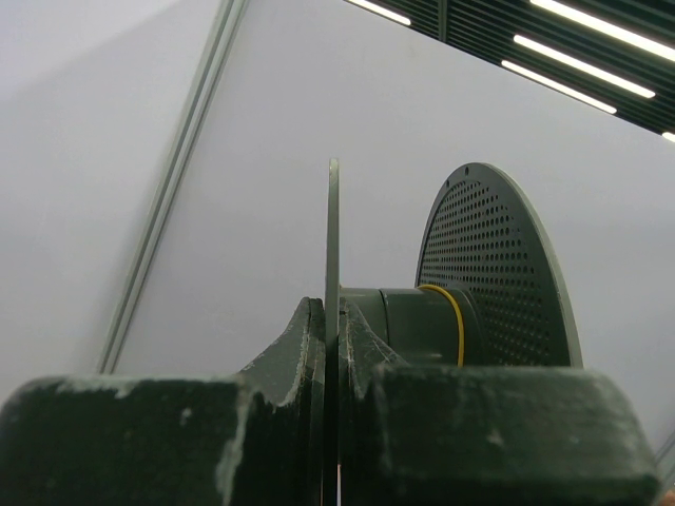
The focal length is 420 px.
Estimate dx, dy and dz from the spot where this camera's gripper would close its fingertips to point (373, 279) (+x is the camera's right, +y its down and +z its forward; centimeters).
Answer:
(6.9, 2.8, 62.8)

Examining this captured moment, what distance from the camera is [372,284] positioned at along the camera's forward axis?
0.778 m

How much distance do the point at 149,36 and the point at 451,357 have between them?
2.251 ft

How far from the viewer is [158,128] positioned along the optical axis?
74.7 cm

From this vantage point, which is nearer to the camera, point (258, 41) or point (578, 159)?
point (578, 159)

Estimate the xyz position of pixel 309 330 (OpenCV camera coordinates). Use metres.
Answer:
(-0.008, 0.020, 0.108)

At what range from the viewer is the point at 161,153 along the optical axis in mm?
789

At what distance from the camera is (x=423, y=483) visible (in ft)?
0.096

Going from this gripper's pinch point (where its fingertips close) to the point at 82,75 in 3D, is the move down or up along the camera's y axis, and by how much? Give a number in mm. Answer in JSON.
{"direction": "up", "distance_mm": 265}

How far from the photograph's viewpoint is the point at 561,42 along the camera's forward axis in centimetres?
291.0

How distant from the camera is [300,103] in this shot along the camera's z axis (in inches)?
29.91

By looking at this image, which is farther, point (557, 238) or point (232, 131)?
point (232, 131)

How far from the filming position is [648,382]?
2.285 ft

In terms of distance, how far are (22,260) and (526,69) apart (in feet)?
12.440

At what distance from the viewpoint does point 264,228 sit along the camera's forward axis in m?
0.811

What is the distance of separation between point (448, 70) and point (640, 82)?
2.780m

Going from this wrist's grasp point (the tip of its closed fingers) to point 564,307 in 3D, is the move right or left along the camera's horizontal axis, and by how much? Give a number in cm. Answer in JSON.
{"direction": "right", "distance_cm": 7.3}

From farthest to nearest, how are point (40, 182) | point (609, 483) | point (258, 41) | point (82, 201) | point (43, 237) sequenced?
point (258, 41)
point (82, 201)
point (43, 237)
point (40, 182)
point (609, 483)

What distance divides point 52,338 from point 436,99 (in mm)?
804

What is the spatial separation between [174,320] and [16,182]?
16.68 inches

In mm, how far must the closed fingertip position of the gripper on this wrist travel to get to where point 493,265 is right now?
70

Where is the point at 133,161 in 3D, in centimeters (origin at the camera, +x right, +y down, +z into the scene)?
(-36.2, -16.5, 72.6)

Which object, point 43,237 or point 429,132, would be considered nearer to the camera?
point 43,237

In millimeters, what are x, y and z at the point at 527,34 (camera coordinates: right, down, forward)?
(1445, -1687, 3126)

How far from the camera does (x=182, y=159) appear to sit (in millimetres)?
806

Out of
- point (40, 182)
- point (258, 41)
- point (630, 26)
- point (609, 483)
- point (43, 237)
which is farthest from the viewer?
point (630, 26)

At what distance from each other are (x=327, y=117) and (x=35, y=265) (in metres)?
0.534
